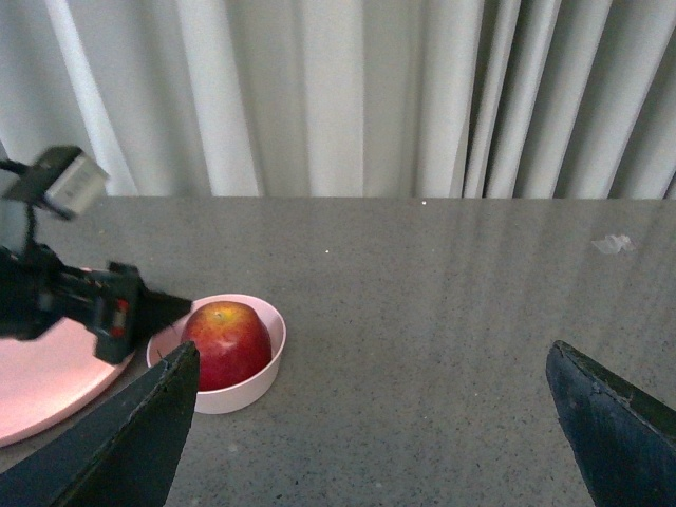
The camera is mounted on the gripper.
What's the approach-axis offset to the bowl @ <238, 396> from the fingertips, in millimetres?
166 mm

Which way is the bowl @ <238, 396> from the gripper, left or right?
left

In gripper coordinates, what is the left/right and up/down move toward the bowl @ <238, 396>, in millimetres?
left by 91 mm and down by 202 mm

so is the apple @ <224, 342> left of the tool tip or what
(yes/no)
yes

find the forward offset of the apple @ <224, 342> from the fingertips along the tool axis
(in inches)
7.1 in

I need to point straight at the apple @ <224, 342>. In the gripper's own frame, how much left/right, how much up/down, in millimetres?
left by 100 mm and down by 157 mm

